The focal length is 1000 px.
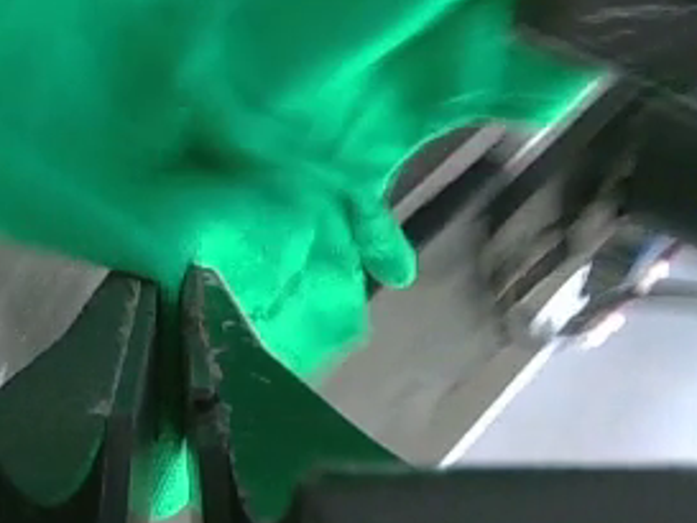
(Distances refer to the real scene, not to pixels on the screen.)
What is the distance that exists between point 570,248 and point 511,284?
0.041m

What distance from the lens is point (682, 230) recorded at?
0.424 metres

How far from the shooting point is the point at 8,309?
0.227m

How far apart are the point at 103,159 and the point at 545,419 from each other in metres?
0.362

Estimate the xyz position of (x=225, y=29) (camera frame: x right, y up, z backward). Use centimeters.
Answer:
(-2.8, 5.3, -22.3)

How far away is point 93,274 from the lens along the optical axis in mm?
244

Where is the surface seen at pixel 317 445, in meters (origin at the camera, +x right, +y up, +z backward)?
(-0.003, -0.015, -0.084)

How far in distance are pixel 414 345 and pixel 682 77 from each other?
0.188 metres

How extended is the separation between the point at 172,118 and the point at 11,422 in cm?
13.8

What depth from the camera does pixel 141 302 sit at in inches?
4.93

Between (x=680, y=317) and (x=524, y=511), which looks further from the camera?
(x=680, y=317)

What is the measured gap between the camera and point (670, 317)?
60.4 centimetres

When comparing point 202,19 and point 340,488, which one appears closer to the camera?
point 340,488

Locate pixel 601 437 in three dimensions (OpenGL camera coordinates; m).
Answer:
(0.137, -0.096, -0.595)

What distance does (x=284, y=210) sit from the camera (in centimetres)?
23.4

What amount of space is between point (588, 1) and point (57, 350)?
158 millimetres

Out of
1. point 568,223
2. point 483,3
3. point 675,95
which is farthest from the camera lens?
point 568,223

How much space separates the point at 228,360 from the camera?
105 mm

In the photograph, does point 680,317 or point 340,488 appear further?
point 680,317

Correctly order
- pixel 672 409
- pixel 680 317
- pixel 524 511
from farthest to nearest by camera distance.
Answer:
pixel 672 409 → pixel 680 317 → pixel 524 511

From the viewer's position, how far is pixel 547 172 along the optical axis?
0.401 metres

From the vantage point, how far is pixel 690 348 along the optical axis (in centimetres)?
65.5
